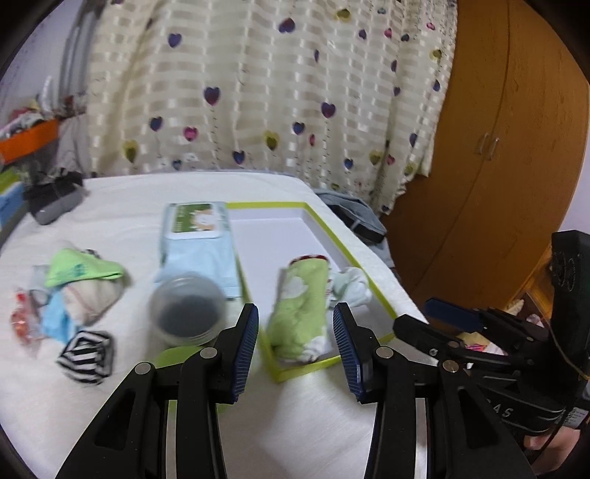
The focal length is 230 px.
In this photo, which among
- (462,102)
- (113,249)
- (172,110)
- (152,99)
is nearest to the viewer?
(113,249)

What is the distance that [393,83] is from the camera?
679mm

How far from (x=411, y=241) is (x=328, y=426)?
1016mm

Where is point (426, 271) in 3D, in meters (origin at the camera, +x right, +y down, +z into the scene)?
(0.615, 0.096, 0.936)

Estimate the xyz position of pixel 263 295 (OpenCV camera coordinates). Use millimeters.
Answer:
(-37, 53, 266)

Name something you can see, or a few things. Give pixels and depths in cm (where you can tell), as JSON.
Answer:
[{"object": "striped sock", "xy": [86, 356]}, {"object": "rolled green cloth", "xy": [301, 306], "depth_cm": 22.2}, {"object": "green-rimmed tray", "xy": [332, 241], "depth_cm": 34.9}, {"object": "round container", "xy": [186, 313], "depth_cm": 16.8}, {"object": "white sock", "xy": [350, 289], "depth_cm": 23.4}, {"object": "counter", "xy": [295, 413], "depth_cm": 16.6}]

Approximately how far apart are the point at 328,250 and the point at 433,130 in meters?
0.869

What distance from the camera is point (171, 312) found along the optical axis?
0.535 feet

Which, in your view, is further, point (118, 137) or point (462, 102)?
point (462, 102)

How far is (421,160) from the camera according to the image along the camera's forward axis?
855 millimetres

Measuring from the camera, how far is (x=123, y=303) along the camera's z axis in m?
0.206

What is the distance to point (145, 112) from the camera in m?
0.460

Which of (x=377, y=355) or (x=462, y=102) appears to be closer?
(x=377, y=355)

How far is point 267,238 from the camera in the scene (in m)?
0.355

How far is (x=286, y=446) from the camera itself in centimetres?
13.9

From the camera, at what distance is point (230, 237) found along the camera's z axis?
245 millimetres

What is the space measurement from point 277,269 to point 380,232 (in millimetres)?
525
